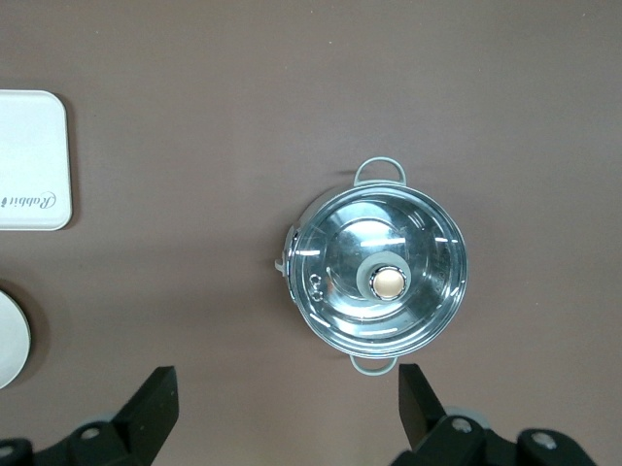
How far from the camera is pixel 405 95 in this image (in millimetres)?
606

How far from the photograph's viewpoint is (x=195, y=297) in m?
0.635

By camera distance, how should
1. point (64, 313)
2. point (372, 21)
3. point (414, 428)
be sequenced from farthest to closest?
1. point (64, 313)
2. point (372, 21)
3. point (414, 428)

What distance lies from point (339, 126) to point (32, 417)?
72.8cm

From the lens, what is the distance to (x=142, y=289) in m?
0.631

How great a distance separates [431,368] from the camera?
0.662 metres

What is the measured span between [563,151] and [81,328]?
2.846ft

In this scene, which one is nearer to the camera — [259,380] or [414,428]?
[414,428]

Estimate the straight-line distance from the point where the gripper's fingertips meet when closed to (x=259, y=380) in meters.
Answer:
0.535

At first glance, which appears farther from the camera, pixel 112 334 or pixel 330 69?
pixel 112 334

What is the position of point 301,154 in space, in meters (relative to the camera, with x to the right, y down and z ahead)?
(-0.019, -0.130, 0.612)

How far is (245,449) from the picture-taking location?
670 mm

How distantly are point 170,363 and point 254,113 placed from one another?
44.8cm

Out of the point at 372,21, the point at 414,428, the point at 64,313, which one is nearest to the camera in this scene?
the point at 414,428

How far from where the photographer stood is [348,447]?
26.59 inches

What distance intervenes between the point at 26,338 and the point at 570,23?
102.8 centimetres

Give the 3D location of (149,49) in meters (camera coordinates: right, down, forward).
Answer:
(-0.258, -0.291, 0.586)

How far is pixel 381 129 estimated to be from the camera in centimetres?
61.1

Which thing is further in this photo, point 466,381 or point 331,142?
point 466,381

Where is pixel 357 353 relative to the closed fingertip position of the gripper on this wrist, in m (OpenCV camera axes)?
(0.073, 0.111, 0.374)

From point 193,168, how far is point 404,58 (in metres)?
0.383

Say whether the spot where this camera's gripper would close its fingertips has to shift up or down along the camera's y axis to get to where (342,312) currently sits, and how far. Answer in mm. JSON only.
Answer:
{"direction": "down", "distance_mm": 60}

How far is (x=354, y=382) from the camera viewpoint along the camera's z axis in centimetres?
66.1

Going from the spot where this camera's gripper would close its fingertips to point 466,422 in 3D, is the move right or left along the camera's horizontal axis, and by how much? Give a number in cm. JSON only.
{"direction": "right", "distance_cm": 5.3}

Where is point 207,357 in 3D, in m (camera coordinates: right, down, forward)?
(-0.183, 0.213, 0.648)

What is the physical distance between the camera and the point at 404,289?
475 mm

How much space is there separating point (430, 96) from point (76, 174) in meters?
0.588
